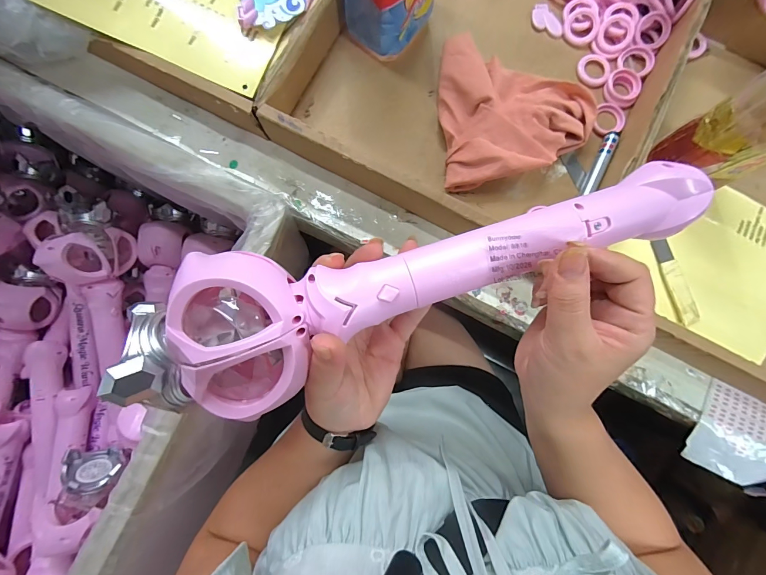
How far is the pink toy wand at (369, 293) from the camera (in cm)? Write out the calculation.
Opposite edges: (131, 316), (712, 199)
Real span ~ 35.4 cm
Span in the image = sqrt((712 - 131)**2 + (316 - 199)**2) = 593 px
Focal length ~ 350 px
Distance = focal length * real span / span in the image = 350 * 35.4 / 593 = 20.9 cm
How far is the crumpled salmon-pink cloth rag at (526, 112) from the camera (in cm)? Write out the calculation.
Opposite edges: (437, 112), (596, 112)
Real span ~ 16.7 cm
Span in the image = 596 - 437 = 159 px
Distance = focal length * real span / span in the image = 350 * 16.7 / 159 = 36.8 cm
